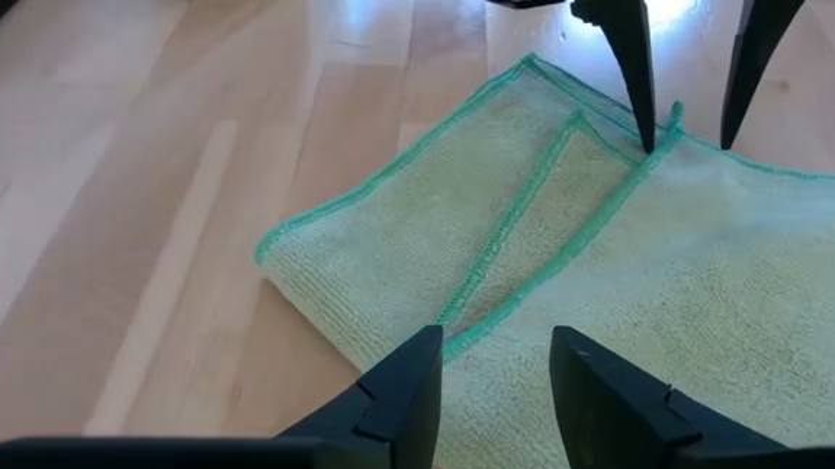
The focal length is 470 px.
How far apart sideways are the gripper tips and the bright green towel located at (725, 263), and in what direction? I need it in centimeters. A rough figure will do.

Right 11 centimeters.

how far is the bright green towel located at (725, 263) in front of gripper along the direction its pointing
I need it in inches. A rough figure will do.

Approximately 4 inches.

